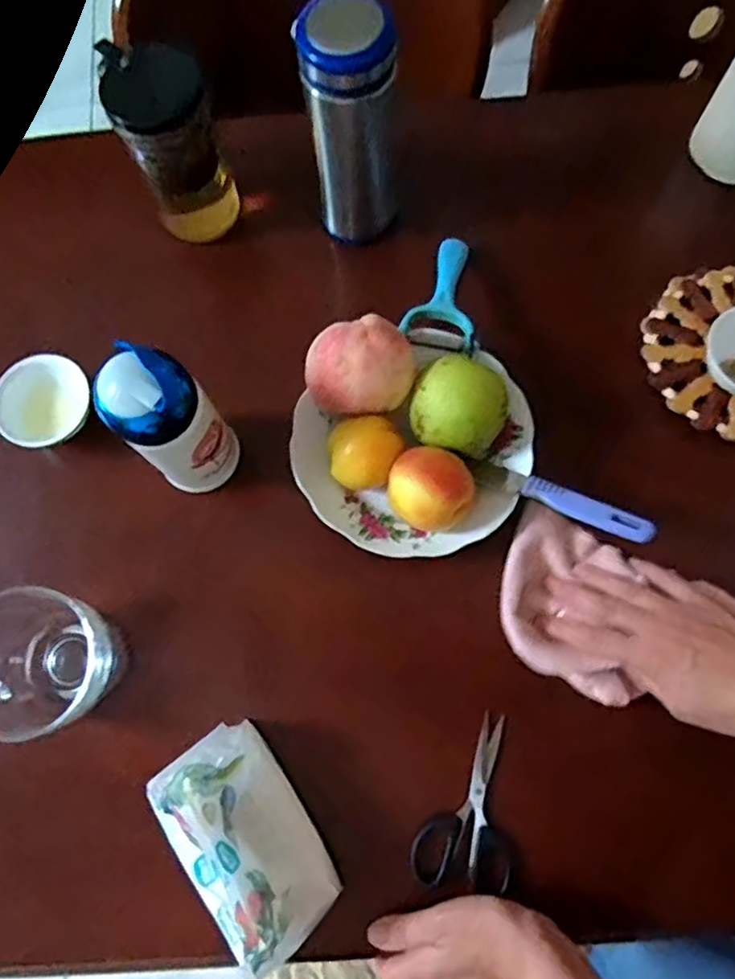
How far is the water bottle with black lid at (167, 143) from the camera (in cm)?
57.1
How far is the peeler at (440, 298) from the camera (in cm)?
56.8
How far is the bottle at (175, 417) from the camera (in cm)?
48.8
